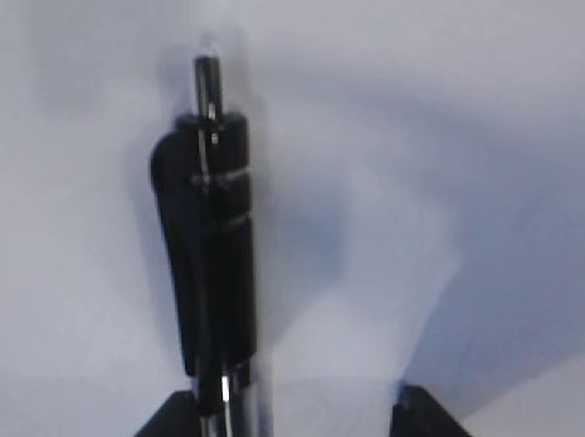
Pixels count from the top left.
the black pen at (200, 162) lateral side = Left.
